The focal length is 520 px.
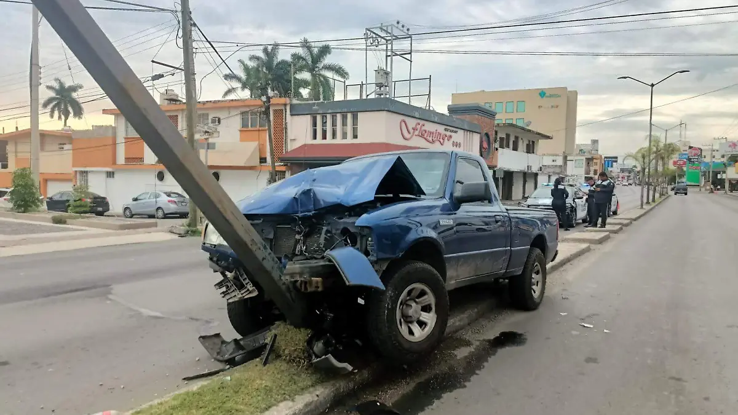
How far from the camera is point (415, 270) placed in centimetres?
414

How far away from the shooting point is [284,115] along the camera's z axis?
31.5m

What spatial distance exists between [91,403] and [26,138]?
52994 mm

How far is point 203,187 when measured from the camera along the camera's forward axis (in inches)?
126

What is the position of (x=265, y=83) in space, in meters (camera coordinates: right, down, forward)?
(-7.41, -8.93, 37.50)

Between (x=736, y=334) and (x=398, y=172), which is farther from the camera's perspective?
(x=736, y=334)

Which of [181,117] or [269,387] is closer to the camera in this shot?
[269,387]

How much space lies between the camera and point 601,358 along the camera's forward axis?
4.89 m

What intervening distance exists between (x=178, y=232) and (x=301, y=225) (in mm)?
13702

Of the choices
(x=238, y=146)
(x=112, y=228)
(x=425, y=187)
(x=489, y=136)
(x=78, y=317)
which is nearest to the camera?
(x=425, y=187)

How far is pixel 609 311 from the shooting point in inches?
263

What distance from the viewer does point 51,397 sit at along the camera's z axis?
3992 millimetres

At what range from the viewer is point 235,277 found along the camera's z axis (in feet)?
13.5

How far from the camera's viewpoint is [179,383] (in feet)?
13.8

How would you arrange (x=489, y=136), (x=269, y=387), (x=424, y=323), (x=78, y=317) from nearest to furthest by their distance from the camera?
(x=269, y=387) → (x=424, y=323) → (x=78, y=317) → (x=489, y=136)

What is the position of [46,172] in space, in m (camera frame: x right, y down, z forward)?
(-26.98, -2.93, 43.62)

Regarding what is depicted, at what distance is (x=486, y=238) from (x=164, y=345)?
3438mm

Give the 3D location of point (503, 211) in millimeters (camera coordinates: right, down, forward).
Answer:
(1544, 42, 5965)

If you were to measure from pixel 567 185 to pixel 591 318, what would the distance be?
1607cm

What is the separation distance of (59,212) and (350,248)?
25.3 meters

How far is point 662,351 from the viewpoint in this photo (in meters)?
5.09

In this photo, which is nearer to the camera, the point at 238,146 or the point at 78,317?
the point at 78,317

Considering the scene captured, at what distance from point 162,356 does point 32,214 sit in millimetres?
20982
